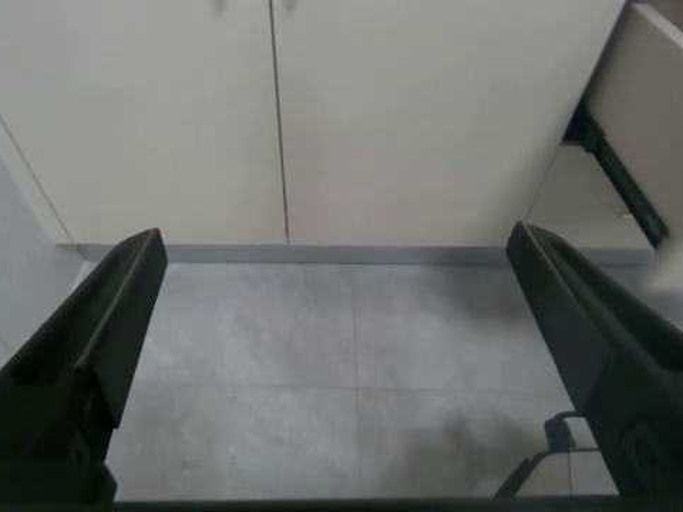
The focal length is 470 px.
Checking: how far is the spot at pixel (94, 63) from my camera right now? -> 586 mm
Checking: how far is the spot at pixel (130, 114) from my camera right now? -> 648 mm
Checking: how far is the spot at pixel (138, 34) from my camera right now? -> 564 mm
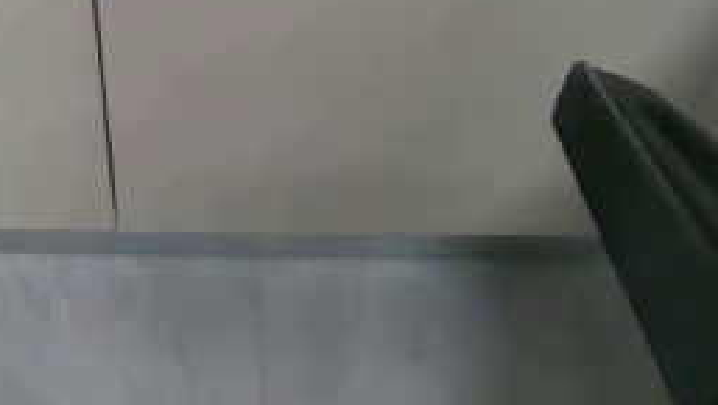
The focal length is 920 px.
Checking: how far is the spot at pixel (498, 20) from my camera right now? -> 620 mm
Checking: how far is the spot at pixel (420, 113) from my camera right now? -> 684 mm
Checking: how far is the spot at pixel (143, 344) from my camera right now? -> 832 mm
